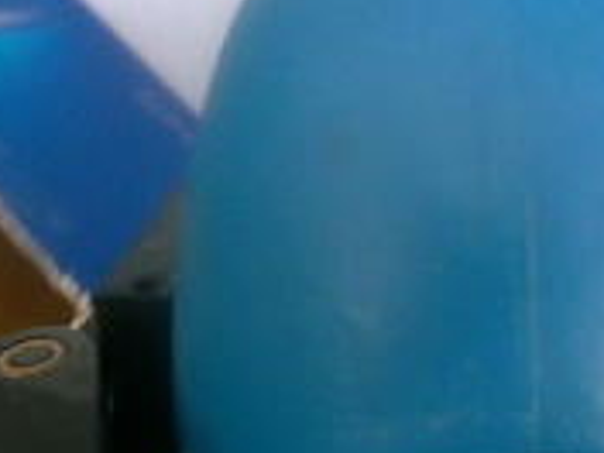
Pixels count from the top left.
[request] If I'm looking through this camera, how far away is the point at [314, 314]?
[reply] Close to 6.5cm.
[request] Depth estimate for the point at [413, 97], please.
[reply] 6.6cm from the camera.
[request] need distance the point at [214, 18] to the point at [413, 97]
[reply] approx 28.7cm
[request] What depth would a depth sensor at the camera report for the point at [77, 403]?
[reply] That's 6.9cm.
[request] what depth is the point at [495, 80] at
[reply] The camera is 6.5cm from the point at [495, 80].
